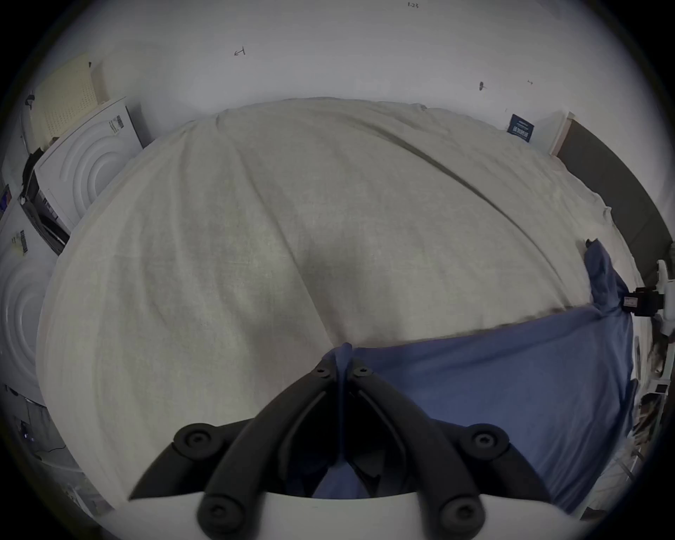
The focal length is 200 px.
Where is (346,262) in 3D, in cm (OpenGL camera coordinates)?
(0.6, 0.6, -15.5)

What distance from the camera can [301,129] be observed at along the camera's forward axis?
30.9cm

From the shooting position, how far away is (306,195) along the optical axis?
0.644 feet

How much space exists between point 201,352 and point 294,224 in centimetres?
13.2

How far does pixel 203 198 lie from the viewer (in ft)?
0.663

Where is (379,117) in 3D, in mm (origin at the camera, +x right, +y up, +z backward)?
(95, 349, -364)

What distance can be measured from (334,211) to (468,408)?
0.200 meters

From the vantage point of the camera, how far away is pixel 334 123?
1.071ft

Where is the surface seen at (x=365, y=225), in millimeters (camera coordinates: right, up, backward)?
(25, 40, -175)

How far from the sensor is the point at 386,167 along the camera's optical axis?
0.229 m

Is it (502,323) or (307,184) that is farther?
(307,184)

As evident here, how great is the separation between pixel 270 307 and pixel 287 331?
22mm

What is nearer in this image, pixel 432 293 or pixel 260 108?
pixel 432 293

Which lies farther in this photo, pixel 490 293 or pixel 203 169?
pixel 203 169

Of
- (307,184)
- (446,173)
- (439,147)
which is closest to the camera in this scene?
(307,184)

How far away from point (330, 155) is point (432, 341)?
0.824 ft

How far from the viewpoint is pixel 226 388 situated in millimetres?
106

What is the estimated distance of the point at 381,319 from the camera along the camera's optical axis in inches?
5.22

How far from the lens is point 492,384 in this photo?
0.106 meters

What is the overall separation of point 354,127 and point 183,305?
38.0 cm

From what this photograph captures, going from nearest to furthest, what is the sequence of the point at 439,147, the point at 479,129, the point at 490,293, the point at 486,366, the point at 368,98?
the point at 486,366
the point at 490,293
the point at 439,147
the point at 479,129
the point at 368,98

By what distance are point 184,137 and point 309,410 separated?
0.714 m

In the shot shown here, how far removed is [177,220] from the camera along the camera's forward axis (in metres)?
0.185
